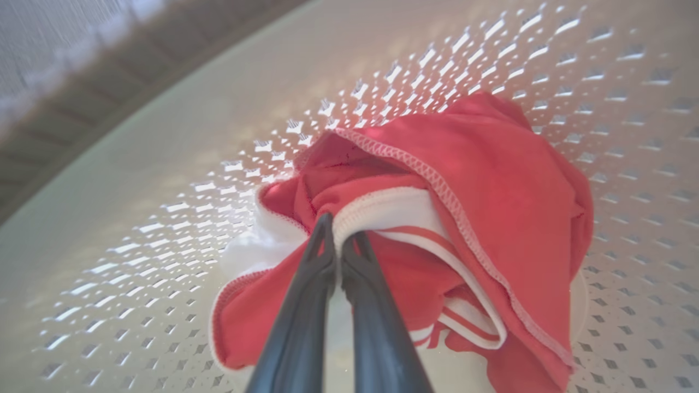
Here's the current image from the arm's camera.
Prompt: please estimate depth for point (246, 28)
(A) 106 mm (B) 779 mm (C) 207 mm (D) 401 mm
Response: (C) 207 mm

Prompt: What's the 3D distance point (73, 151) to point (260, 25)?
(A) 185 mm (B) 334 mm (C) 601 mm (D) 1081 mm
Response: (A) 185 mm

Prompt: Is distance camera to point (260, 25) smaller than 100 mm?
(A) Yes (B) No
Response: (B) No

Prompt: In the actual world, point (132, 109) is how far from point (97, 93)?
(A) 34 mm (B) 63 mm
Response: (A) 34 mm

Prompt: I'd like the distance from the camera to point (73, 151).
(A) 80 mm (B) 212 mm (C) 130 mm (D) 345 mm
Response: (B) 212 mm

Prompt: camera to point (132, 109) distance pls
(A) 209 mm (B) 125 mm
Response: (A) 209 mm

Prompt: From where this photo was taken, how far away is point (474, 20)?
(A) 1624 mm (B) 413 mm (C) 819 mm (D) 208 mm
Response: (D) 208 mm

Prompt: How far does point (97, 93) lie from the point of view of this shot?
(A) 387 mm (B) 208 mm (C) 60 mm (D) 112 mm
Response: (B) 208 mm

